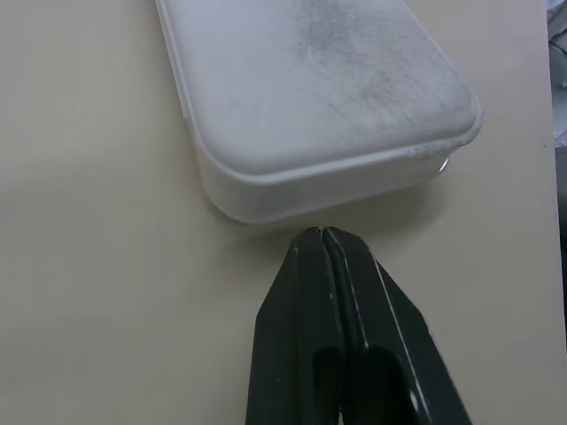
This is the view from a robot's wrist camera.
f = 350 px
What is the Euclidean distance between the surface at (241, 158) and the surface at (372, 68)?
1.9in
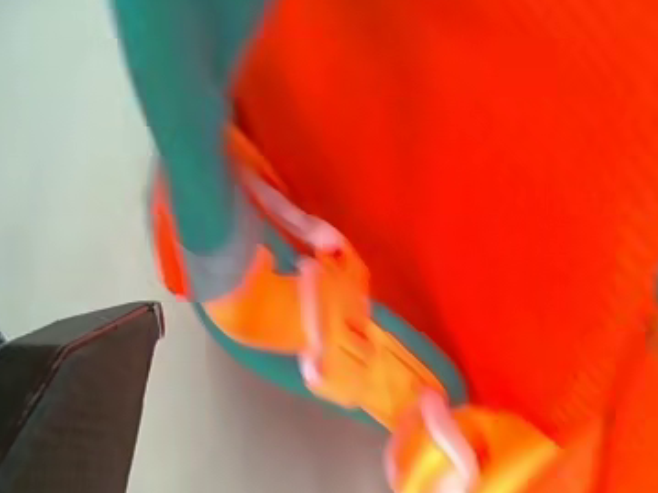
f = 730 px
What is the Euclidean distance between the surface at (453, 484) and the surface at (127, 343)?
3.1in
